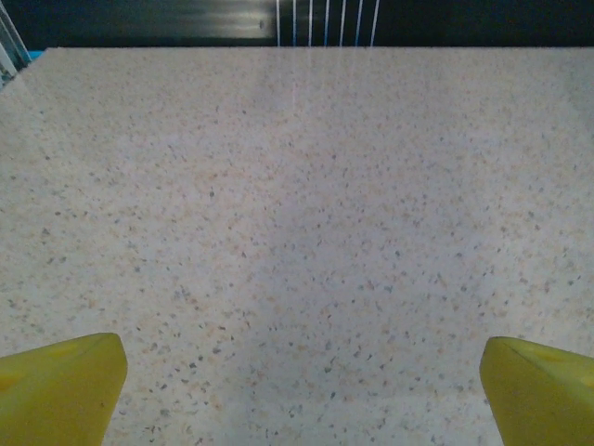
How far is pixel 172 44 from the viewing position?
16.80 inches

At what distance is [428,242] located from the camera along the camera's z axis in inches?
8.61

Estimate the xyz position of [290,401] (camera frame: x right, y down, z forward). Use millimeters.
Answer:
(-3, 78, 157)

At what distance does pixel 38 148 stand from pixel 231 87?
17.1 cm

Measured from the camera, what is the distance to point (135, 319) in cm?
18.3

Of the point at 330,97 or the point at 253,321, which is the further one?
the point at 330,97

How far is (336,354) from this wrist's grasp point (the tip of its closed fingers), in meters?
0.09

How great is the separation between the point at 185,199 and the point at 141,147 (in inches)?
2.96

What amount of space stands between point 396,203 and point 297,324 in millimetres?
110

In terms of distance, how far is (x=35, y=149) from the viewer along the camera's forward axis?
0.28m

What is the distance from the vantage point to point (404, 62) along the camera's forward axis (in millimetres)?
387

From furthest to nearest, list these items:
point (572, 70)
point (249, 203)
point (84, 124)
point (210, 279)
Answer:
point (572, 70), point (84, 124), point (249, 203), point (210, 279)

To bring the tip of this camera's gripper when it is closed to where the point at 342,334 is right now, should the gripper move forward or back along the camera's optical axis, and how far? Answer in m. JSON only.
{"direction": "forward", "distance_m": 0.085}

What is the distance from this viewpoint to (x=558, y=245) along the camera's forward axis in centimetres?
21.7

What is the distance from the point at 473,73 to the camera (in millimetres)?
371

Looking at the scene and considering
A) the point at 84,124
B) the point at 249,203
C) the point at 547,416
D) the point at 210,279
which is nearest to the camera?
the point at 547,416

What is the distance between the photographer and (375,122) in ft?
1.01

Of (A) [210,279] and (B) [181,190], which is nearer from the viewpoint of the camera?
(A) [210,279]

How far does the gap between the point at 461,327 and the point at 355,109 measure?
21.1 centimetres

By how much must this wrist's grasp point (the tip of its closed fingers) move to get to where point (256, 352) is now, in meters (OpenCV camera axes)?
(-0.020, 0.028, 0.079)

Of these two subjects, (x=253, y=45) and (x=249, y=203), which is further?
(x=253, y=45)

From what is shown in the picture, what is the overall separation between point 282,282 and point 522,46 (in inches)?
17.55

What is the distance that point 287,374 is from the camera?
0.542 ft

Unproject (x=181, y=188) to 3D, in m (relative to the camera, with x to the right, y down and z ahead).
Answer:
(-0.080, -0.024, 0.251)

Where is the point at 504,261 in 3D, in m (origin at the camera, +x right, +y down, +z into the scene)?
(0.121, 0.023, 0.209)

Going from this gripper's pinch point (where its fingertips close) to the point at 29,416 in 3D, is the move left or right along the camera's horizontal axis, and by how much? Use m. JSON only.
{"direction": "left", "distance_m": 0.048}

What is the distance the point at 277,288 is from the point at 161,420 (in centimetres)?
8.0
